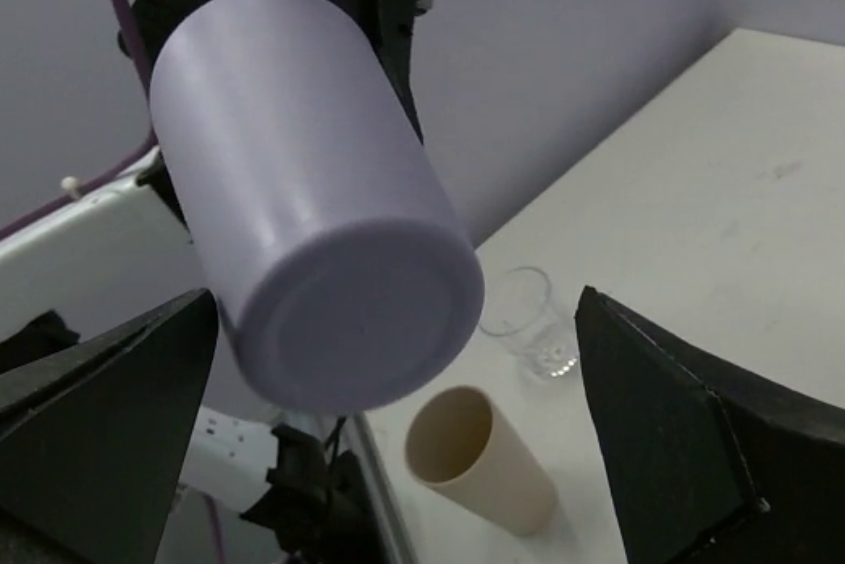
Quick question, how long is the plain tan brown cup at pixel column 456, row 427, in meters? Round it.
0.14 m.
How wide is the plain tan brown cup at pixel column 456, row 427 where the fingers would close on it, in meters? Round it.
0.07 m.
